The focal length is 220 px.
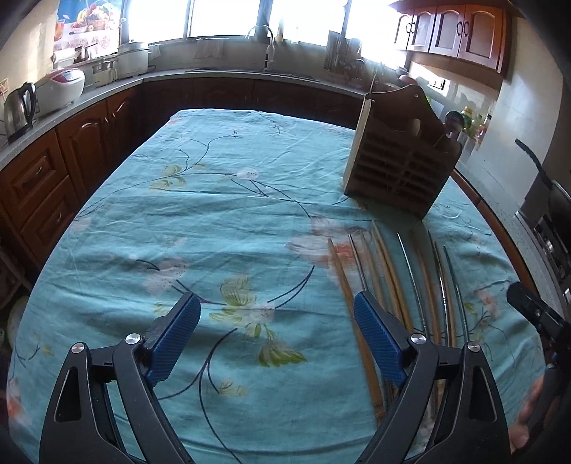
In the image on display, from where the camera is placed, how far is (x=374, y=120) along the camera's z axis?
0.22 metres

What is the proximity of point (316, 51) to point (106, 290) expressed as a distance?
178.6 cm

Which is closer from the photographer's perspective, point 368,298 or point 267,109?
point 368,298

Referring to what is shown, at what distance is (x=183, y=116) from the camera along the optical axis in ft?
1.49

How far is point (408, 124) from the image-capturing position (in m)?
0.23

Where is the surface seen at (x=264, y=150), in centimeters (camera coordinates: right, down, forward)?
(-1.8, -14.1, 35.4)

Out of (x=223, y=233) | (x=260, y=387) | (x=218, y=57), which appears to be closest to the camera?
(x=260, y=387)

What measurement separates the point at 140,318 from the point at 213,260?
0.270 ft

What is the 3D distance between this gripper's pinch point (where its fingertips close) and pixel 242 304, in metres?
0.05

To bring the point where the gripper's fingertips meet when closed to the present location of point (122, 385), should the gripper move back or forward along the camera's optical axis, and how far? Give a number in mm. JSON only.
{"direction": "back", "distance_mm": 88}

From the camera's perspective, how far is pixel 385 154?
24.3 cm

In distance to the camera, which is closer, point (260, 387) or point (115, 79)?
point (260, 387)

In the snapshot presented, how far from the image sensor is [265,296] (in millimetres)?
173

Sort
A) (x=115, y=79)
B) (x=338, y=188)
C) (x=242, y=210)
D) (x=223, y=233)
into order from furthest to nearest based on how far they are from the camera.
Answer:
(x=115, y=79)
(x=338, y=188)
(x=242, y=210)
(x=223, y=233)

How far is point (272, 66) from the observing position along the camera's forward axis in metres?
1.25

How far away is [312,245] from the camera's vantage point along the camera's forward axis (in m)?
0.22

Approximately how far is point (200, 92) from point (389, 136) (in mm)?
1194

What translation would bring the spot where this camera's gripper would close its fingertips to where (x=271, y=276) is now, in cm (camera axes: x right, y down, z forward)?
(-0.3, 0.1, 5.7)

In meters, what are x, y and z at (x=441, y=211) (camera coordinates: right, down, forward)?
(0.306, -0.041, 0.318)

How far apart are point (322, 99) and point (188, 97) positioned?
0.77m

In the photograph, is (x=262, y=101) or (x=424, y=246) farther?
(x=262, y=101)

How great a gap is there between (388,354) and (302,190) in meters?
0.24

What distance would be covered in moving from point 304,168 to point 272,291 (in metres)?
0.22

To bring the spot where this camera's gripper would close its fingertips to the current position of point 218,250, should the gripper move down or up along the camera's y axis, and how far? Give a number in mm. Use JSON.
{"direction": "up", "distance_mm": 20}

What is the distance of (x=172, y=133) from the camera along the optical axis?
37.5cm

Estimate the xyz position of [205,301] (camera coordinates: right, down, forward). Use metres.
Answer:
(-0.055, 0.052, 0.162)

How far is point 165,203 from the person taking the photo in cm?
23.0
